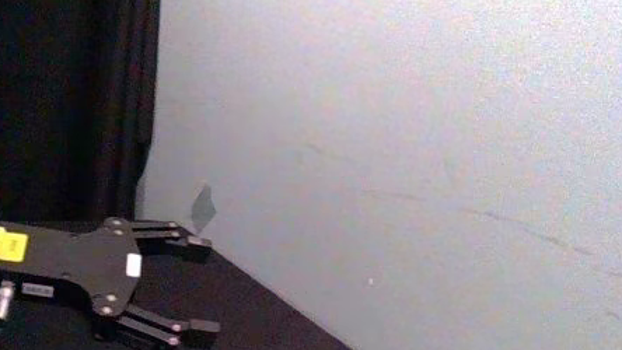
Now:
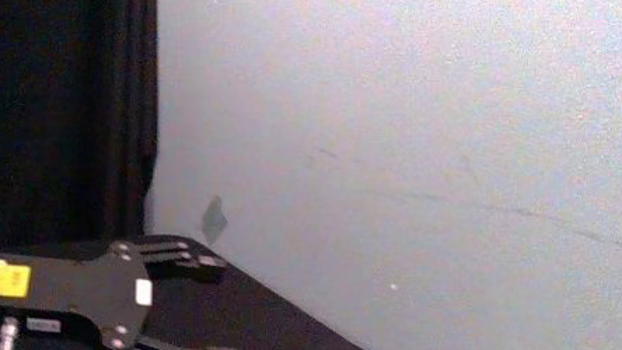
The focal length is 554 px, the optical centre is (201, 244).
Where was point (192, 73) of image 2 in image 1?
[191, 63]
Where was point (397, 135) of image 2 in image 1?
[383, 136]
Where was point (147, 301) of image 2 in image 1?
[137, 274]
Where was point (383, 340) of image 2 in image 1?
[357, 332]
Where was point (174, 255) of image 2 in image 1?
[164, 233]
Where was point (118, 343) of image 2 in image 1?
[107, 310]
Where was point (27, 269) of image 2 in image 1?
[24, 237]
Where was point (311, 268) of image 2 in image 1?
[294, 259]
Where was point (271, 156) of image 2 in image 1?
[262, 149]
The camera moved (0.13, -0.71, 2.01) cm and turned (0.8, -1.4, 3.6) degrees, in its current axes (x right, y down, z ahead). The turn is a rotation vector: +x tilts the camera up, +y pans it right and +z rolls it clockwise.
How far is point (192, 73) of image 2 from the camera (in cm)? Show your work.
Same point in image 1: (191, 63)
Lens distortion: small
With the camera's turn undone = (191, 63) rotated by (-0.8, 1.4, -3.6) degrees = (193, 72)
Shift in x = 193 - 192 = 1 px, too small to triangulate
Depth ≈ 82.2 cm
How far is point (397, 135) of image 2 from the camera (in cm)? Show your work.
Same point in image 1: (383, 136)
Lens distortion: small
With the camera's turn undone = (383, 136) rotated by (-0.8, 1.4, -3.6) degrees = (391, 131)
Shift in x = 391 - 397 = -6 px, too small to triangulate
Depth ≈ 50.5 cm
